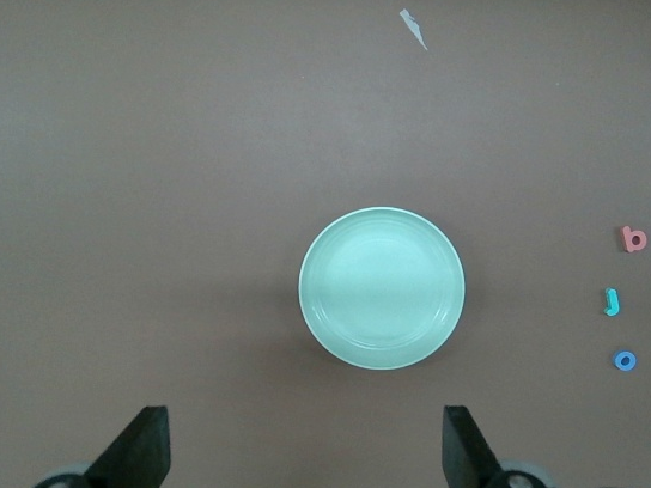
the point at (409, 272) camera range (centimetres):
57
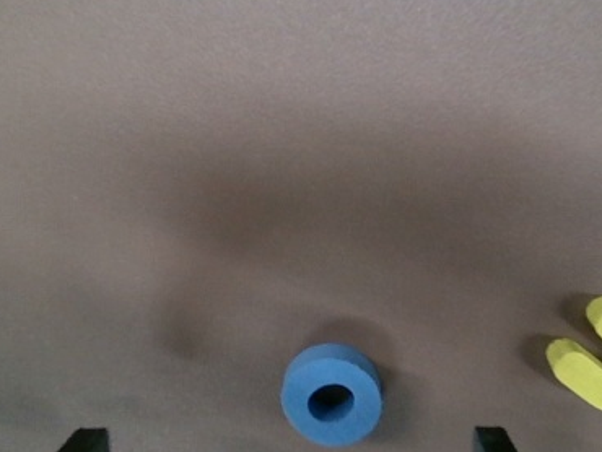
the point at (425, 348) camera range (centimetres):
16
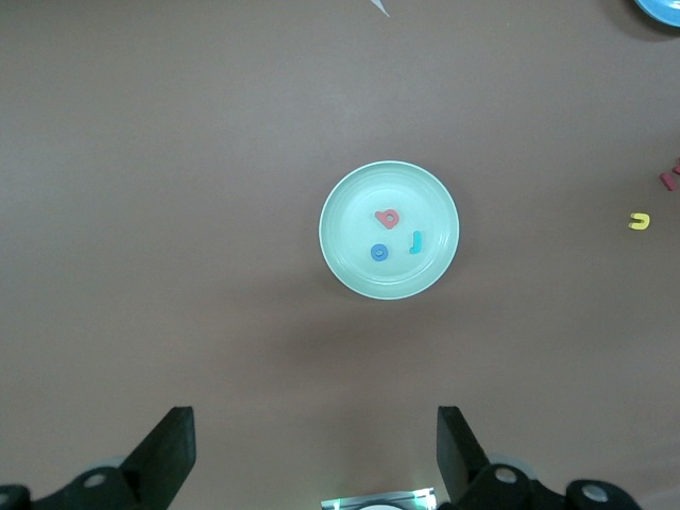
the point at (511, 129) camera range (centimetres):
58
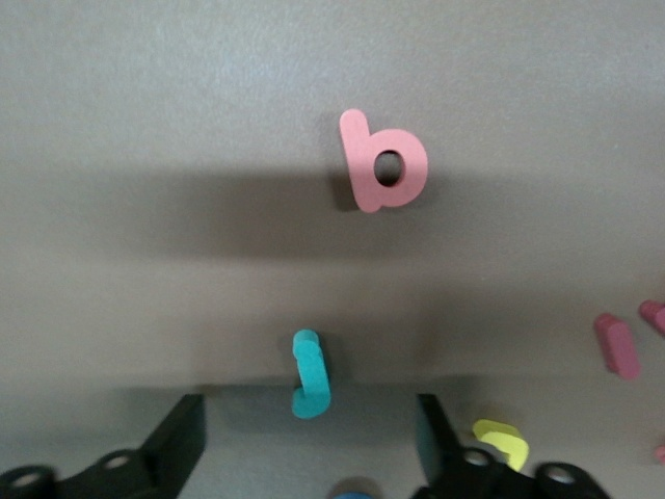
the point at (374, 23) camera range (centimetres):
12
